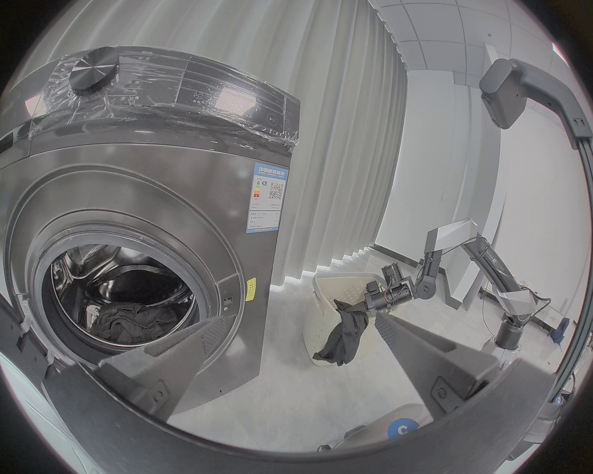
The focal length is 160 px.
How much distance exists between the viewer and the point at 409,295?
1.265 feet

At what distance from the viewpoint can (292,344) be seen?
66.7cm

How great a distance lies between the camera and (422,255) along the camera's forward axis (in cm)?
186.8

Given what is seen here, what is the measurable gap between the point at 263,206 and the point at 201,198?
9.7 cm

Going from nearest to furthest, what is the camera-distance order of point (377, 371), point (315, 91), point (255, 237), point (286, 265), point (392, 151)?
point (255, 237) < point (377, 371) < point (315, 91) < point (286, 265) < point (392, 151)

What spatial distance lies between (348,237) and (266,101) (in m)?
1.48

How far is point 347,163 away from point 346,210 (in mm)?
381

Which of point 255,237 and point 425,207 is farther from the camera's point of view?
point 425,207

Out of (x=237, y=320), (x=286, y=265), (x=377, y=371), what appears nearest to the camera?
(x=237, y=320)

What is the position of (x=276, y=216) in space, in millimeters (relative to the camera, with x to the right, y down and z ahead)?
(-34, -36, 282)

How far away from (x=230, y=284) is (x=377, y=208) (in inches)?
77.55

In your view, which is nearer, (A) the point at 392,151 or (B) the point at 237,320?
(B) the point at 237,320

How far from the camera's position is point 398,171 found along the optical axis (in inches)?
75.31

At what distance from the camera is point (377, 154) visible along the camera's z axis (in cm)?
137.5

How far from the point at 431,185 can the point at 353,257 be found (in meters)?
1.45

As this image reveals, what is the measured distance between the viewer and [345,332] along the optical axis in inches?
16.45

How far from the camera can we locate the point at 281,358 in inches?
23.20

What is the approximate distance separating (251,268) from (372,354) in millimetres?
800

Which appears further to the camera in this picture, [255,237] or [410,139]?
[410,139]

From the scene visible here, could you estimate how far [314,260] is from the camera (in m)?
1.27

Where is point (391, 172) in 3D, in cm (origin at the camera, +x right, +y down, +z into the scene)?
(124.4, -84.0, 182.2)

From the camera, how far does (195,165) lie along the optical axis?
0.16 meters

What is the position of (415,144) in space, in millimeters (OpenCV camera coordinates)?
(1630, -1248, 1674)
